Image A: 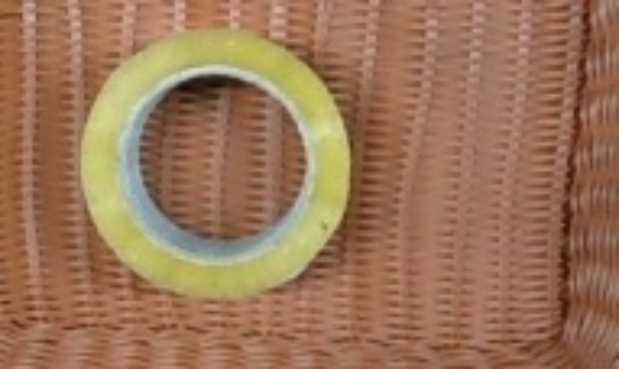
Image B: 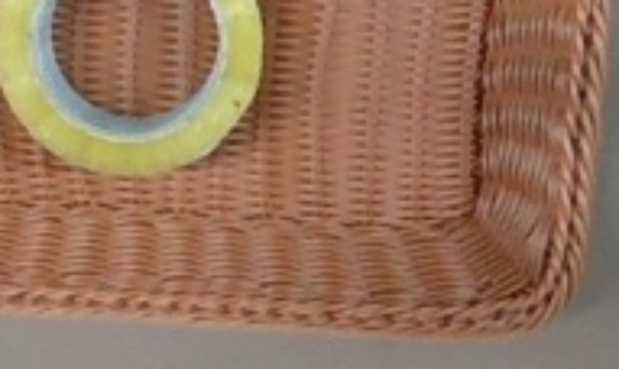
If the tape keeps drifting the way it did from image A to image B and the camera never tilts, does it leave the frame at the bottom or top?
top
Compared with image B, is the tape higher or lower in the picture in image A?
lower
